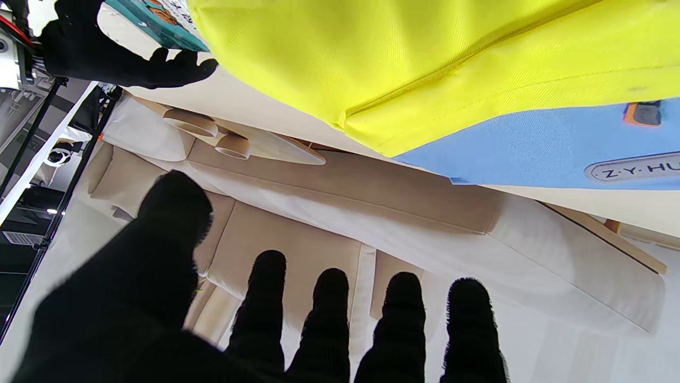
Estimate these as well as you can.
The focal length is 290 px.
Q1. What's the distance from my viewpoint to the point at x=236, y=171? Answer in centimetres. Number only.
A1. 82.8

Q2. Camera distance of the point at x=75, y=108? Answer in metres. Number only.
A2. 1.223

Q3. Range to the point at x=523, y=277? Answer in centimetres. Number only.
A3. 49.8

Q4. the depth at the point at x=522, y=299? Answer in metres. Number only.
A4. 0.492

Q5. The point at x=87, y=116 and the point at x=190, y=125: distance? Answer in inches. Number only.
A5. 24.7

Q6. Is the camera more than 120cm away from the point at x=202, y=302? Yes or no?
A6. No

